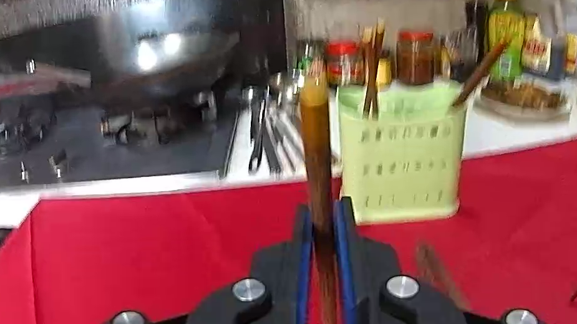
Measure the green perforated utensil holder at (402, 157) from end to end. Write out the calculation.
Real span ≈ 15.7 cm
Edge pixels: (400, 88), (406, 220)
Span in the image = √((406 − 400)² + (220 − 88)²) = 132 px
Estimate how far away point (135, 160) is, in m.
0.594
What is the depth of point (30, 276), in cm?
32.7
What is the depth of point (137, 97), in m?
0.564
